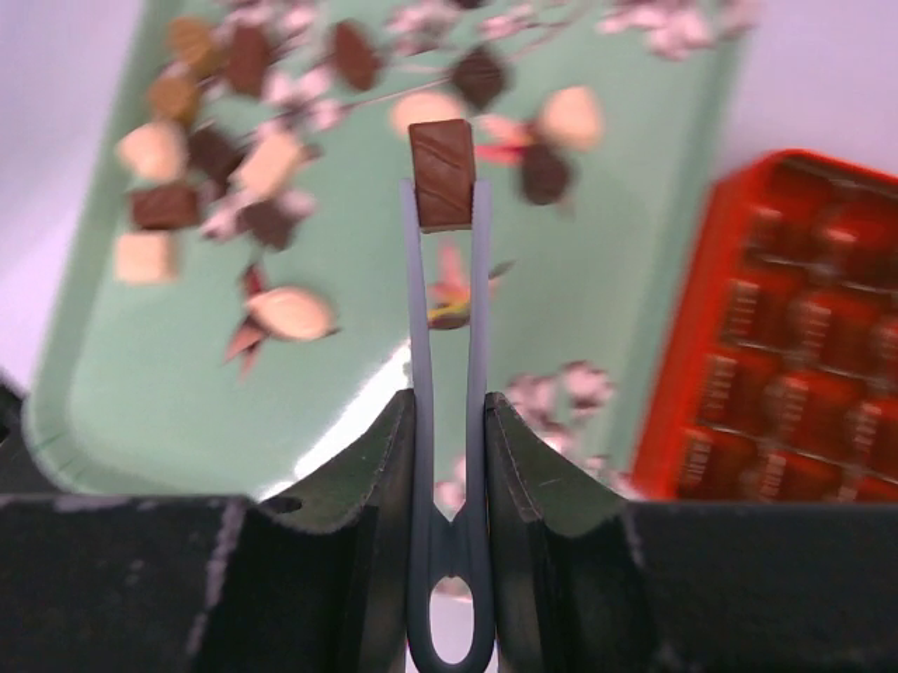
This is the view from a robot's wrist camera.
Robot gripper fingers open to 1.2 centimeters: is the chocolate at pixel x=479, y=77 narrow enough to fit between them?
No.

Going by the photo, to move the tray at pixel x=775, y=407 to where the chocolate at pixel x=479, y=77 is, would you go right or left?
left

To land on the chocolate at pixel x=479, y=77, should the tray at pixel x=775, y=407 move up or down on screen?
up

